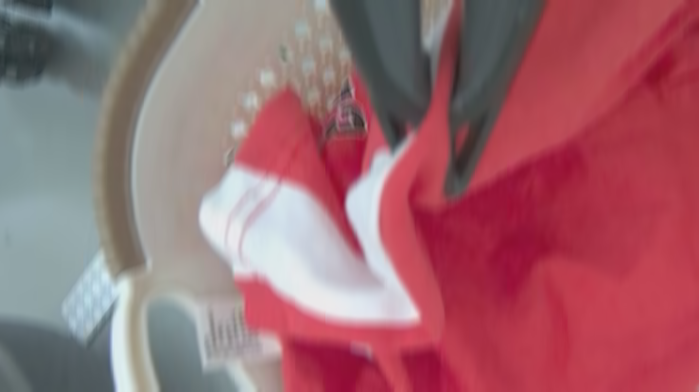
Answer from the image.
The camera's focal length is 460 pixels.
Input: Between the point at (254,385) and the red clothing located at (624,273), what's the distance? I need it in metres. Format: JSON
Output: {"estimate_m": 0.128}
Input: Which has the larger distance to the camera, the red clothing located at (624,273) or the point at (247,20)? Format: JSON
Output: {"estimate": "point at (247,20)"}
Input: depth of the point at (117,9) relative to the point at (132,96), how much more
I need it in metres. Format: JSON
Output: {"estimate_m": 0.208}
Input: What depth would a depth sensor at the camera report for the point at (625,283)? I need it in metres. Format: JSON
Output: {"estimate_m": 0.143}
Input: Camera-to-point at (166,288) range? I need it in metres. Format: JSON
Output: {"estimate_m": 0.160}
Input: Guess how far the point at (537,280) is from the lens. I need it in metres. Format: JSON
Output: {"estimate_m": 0.151}
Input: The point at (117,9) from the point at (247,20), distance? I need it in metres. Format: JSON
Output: {"estimate_m": 0.246}
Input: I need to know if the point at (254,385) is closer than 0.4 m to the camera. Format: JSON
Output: {"estimate": true}
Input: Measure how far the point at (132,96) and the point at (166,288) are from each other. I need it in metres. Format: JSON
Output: {"estimate_m": 0.063}
